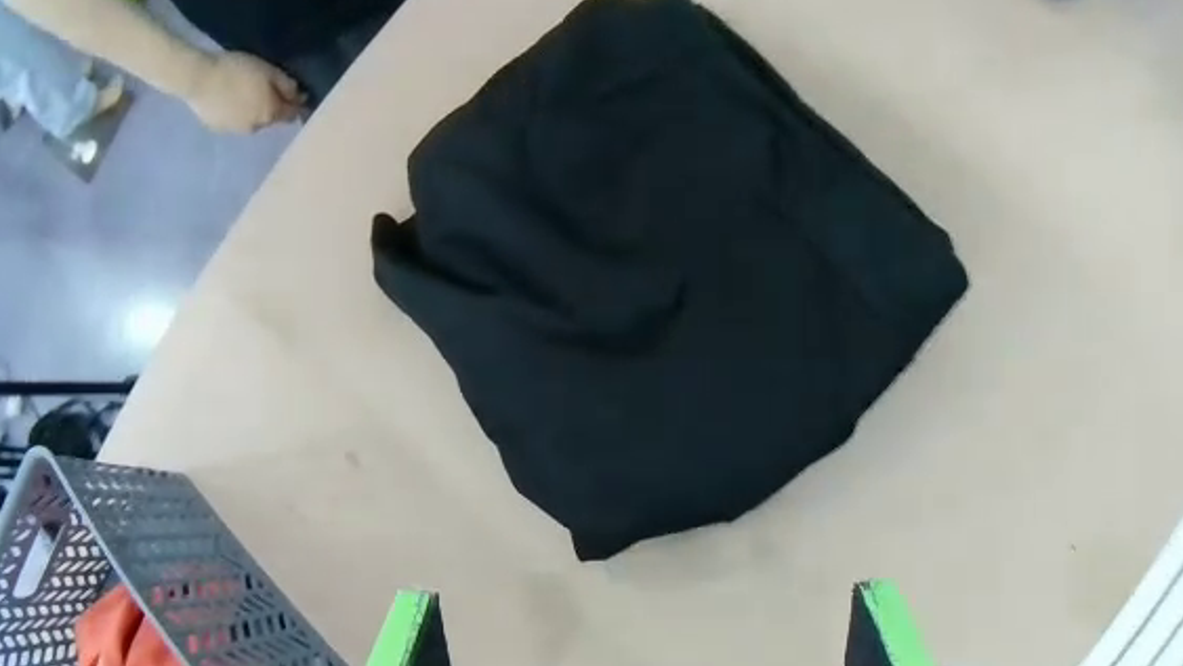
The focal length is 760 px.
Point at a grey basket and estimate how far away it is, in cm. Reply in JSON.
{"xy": [137, 528], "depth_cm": 37.4}
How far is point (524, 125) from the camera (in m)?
0.37
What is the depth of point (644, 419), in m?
0.35
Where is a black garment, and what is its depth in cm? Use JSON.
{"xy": [669, 284], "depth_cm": 34.3}
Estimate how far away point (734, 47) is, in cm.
38.0
